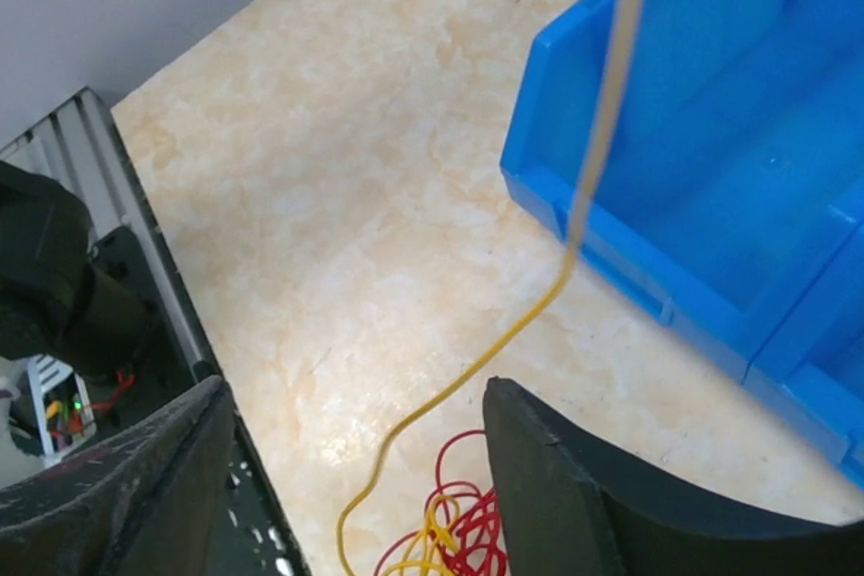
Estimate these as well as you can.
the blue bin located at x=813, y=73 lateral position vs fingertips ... right by 24.6 centimeters
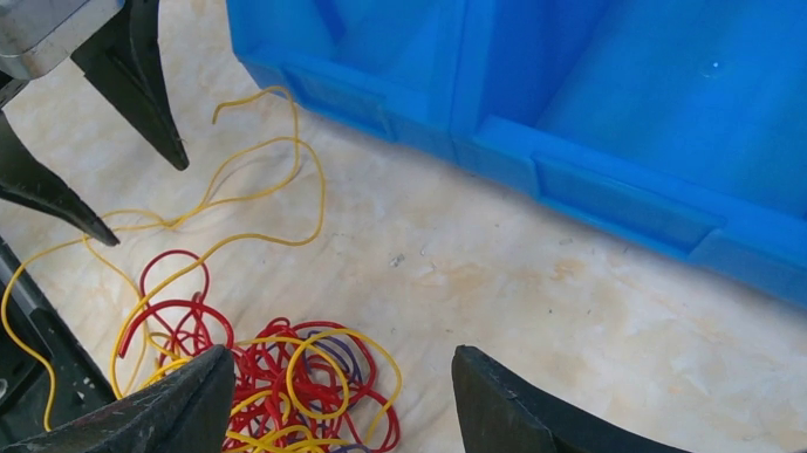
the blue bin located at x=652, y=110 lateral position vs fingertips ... right by 15.4 centimeters
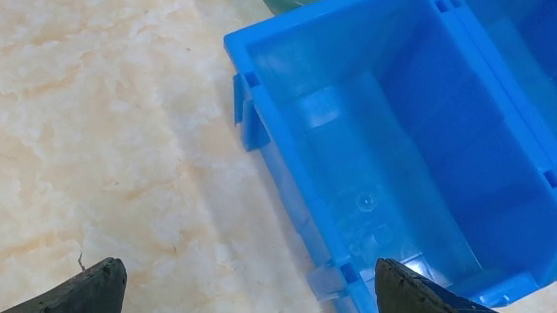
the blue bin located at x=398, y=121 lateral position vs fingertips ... right by 13.5 centimeters
